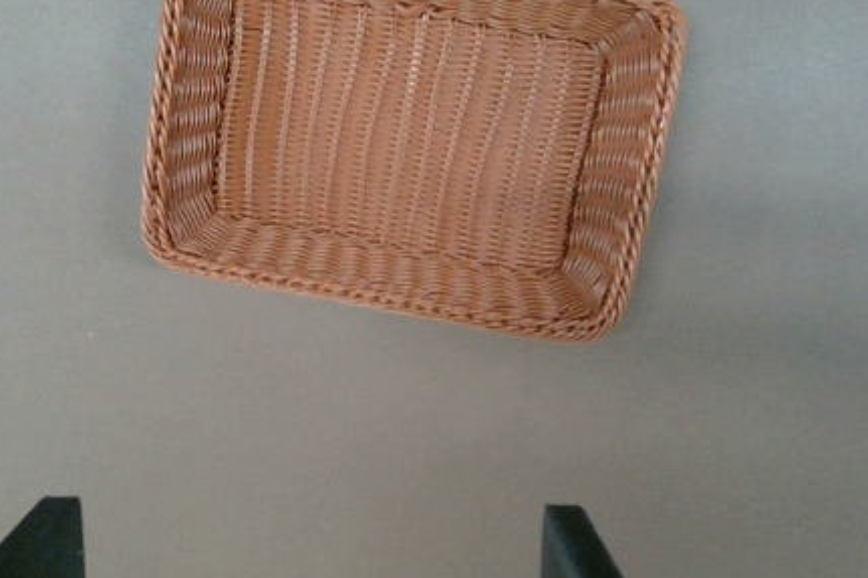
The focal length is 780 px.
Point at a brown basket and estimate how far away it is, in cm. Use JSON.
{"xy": [411, 127], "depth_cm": 58.3}
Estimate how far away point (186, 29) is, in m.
0.532
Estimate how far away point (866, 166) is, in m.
0.580
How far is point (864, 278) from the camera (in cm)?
59.6
